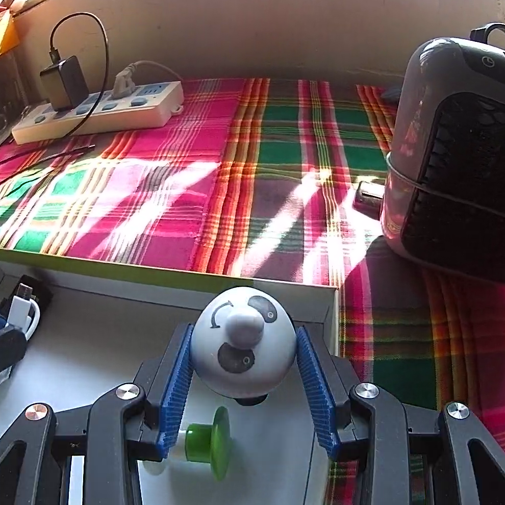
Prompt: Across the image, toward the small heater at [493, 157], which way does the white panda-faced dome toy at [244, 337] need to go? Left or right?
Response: right

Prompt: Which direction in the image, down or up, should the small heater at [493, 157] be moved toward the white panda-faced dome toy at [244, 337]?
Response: down

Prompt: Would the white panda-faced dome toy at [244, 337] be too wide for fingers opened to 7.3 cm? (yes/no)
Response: no

